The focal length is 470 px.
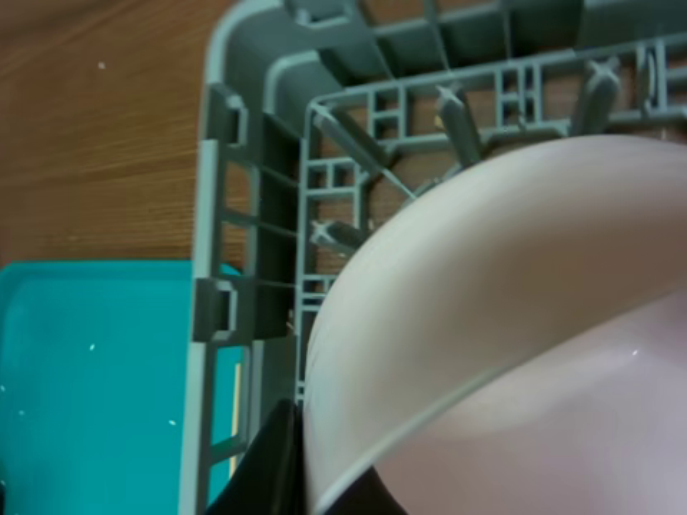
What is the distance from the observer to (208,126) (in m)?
0.216

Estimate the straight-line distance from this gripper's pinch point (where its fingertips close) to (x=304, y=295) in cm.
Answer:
18.5

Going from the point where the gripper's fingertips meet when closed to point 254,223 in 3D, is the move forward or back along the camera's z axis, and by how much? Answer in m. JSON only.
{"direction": "forward", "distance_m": 0.149}

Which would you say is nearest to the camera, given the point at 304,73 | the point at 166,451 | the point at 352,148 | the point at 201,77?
the point at 352,148

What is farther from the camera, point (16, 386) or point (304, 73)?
point (16, 386)

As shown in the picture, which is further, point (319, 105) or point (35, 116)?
point (35, 116)

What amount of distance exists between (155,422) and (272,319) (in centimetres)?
14.4

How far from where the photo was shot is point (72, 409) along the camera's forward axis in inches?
14.01

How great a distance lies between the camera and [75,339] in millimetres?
364

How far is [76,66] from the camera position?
1.346ft

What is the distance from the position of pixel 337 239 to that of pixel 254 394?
9.6cm

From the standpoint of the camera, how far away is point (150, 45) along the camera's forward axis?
1.242 ft

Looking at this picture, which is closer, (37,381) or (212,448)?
(212,448)

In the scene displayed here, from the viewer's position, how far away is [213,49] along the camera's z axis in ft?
0.720

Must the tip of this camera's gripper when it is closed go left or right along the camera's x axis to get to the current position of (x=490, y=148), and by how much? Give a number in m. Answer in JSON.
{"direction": "right", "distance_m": 0.087}

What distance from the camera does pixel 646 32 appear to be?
0.221 meters

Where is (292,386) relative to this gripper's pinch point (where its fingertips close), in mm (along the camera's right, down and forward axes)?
(-22, 42, 177)

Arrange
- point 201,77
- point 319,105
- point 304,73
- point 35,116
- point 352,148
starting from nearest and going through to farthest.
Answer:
point 352,148
point 304,73
point 319,105
point 201,77
point 35,116

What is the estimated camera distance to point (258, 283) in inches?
9.69

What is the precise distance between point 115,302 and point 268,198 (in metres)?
0.179

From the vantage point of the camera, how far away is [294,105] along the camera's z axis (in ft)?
0.894

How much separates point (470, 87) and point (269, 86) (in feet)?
0.364

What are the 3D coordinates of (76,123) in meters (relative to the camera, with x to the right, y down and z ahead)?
(-0.243, -0.122, 0.401)

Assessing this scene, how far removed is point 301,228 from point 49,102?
315 millimetres

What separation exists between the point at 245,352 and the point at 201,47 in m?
0.255

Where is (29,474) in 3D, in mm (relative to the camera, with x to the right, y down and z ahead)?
(-263, 182, 366)

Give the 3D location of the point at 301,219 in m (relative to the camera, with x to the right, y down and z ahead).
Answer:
(-0.027, -0.023, 0.286)
